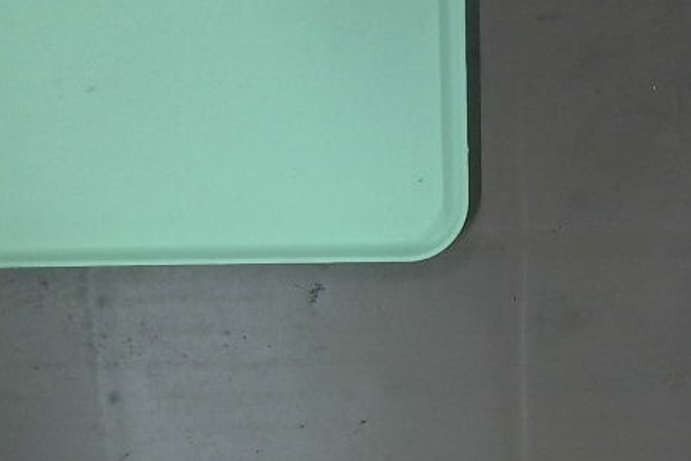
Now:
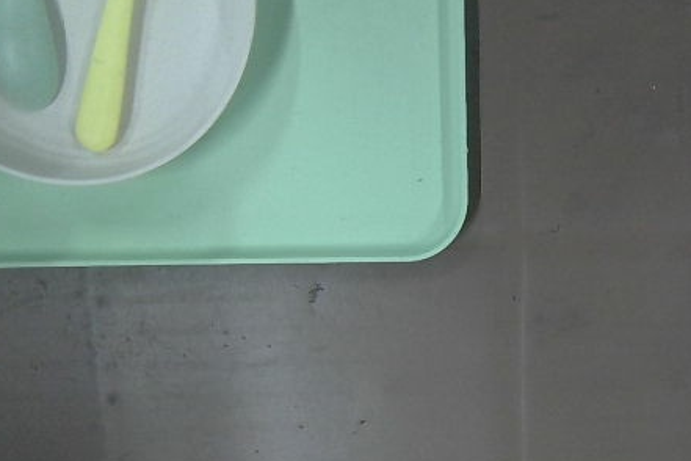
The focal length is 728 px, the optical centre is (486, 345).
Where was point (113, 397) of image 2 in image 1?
[114, 397]
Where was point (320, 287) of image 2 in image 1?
[321, 287]
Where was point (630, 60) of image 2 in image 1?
[631, 60]
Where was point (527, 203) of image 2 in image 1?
[527, 203]
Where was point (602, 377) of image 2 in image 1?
[603, 377]
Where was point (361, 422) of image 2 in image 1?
[361, 422]
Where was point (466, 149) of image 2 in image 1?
[466, 149]
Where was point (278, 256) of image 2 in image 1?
[279, 256]
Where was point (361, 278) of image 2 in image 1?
[361, 278]
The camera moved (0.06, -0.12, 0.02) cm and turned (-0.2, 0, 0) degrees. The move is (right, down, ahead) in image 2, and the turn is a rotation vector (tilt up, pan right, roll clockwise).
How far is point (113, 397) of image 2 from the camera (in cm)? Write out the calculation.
Match in image 1: (114, 397)
Lens distortion: small
With the camera's turn undone = (114, 397) rotated by (0.2, 0, 0) degrees = (114, 394)
Disparity in y = 394 - 397 = -3 px, too small to triangulate
Depth by eye ≈ 43.2 cm
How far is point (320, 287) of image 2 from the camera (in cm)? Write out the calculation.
Match in image 1: (321, 287)
Lens distortion: small
With the camera's turn undone = (321, 287) rotated by (0.2, 0, 0) degrees = (321, 284)
Disparity in y = 284 - 287 = -3 px, too small to triangulate
Depth by eye ≈ 42.2 cm
